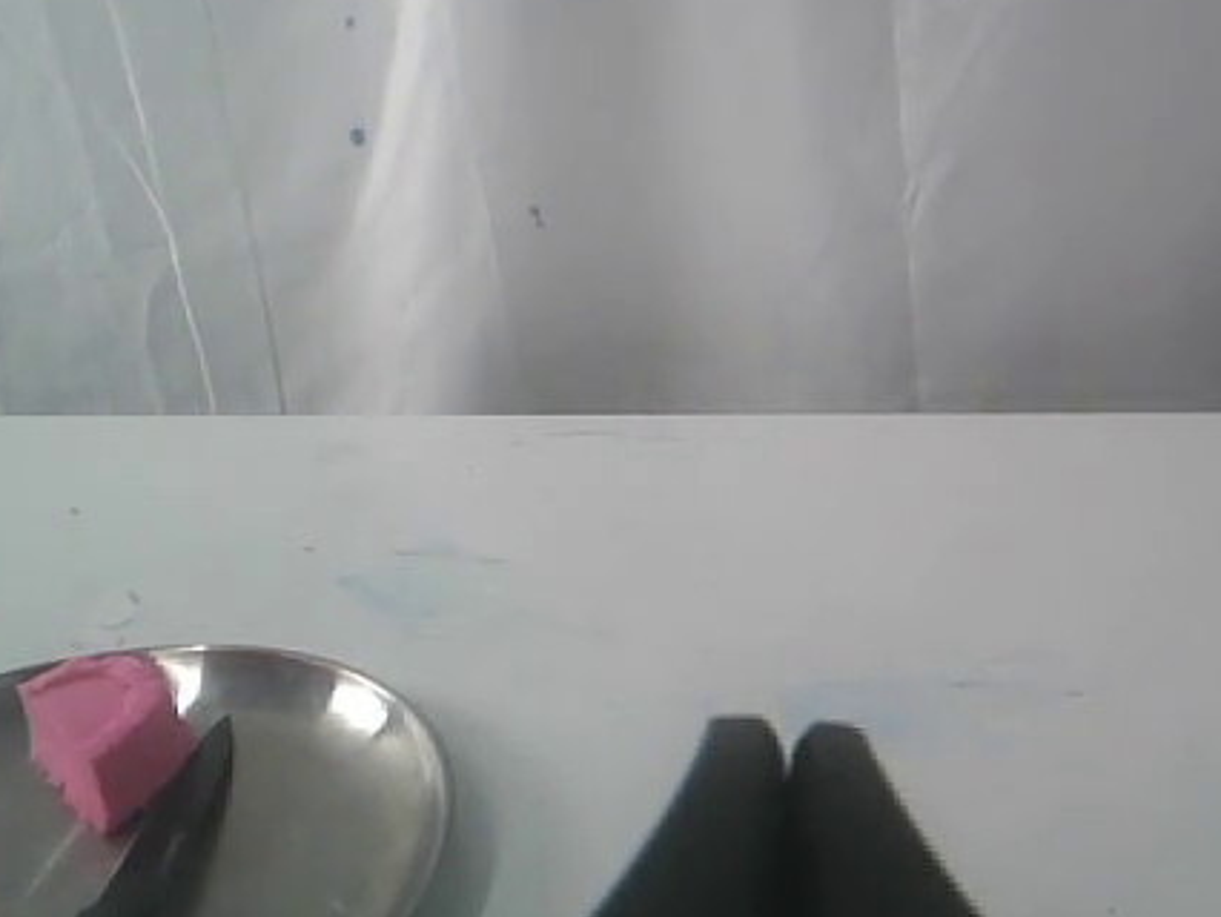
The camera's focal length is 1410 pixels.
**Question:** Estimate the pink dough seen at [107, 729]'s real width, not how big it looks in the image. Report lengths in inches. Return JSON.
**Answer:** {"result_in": 1.7}

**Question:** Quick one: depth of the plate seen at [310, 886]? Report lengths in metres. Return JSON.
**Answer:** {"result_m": 0.391}

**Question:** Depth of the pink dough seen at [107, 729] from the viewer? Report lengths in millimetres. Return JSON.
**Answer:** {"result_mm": 428}

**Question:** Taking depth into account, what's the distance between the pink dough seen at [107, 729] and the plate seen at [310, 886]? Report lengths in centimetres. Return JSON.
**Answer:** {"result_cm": 9.0}

